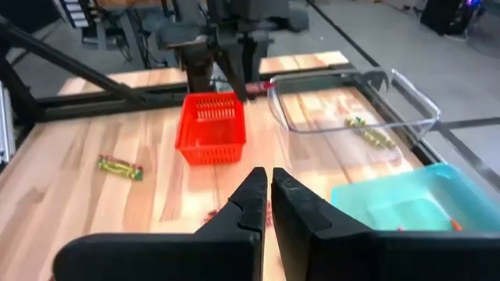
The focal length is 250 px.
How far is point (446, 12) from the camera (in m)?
2.70
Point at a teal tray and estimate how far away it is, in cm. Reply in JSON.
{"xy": [412, 200], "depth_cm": 37.5}
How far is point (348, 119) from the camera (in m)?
0.52
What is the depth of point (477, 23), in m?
2.92
